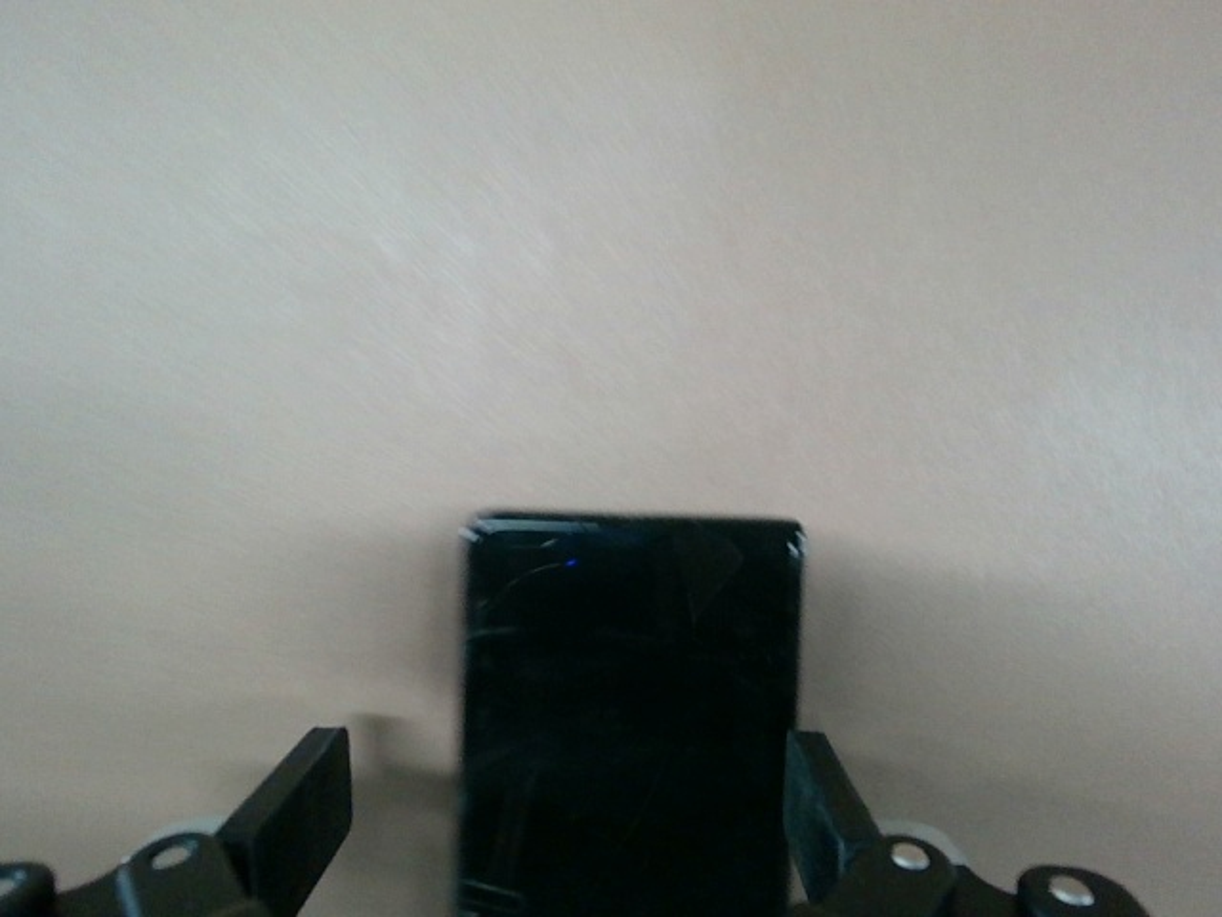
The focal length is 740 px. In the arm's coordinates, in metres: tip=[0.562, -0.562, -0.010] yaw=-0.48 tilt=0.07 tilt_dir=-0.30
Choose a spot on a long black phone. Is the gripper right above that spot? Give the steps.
Long black phone: at (631, 705)
Where the gripper would land: (570, 746)
Offset right in the picture ≈ 0.013 m
Offset up in the picture ≈ 0.015 m
Picture right, in the arm's axes = (cos(yaw), sin(yaw)) = (cos(-0.48), sin(-0.48)) = (0.887, -0.462)
Picture up, in the arm's axes = (-sin(yaw), cos(yaw)) = (0.462, 0.887)
Move = offset right × picture right + offset up × picture up = 0.013 × (0.887, -0.462) + 0.015 × (0.462, 0.887) = (0.018, 0.007) m
Goal = tip + move = (0.562, -0.562) + (0.018, 0.007) = (0.580, -0.555) m
Length of the move = √(0.018² + 0.007²) = 0.019 m
Lined up (within 0.02 m)? 0.019 < 0.02, so yes
